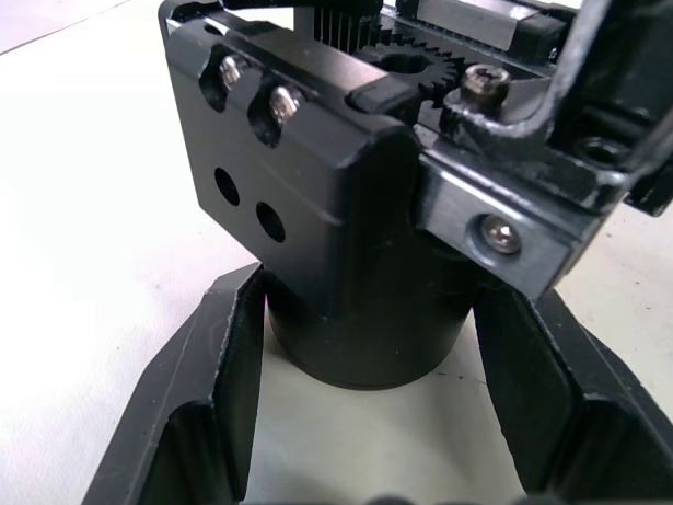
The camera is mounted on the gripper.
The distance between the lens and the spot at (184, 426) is 5.8cm.
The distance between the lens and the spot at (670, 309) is 11.3cm.
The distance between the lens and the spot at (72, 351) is 9.7cm.
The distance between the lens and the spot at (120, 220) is 12.5cm.
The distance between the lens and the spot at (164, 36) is 6.7cm.
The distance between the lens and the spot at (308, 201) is 5.5cm.
